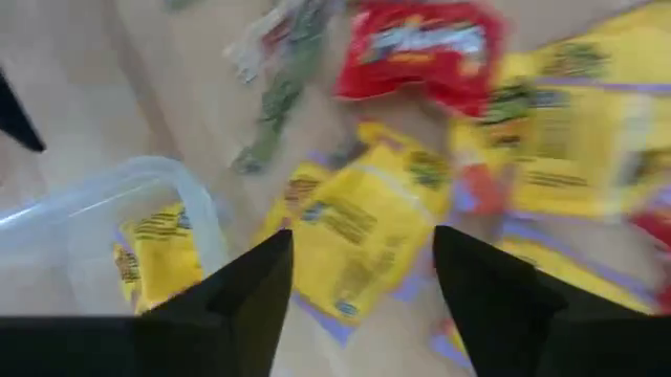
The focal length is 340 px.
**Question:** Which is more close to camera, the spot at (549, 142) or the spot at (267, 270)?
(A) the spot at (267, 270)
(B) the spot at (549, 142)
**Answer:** A

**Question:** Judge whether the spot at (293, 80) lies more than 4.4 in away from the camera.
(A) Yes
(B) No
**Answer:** A

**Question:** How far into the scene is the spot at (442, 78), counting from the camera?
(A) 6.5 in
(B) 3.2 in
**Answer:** A

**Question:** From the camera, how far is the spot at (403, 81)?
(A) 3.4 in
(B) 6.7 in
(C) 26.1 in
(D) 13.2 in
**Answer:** B

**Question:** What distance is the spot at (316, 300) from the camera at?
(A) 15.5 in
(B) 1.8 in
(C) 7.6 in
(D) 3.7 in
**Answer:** C

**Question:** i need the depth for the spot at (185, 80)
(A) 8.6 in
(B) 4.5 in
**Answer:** A

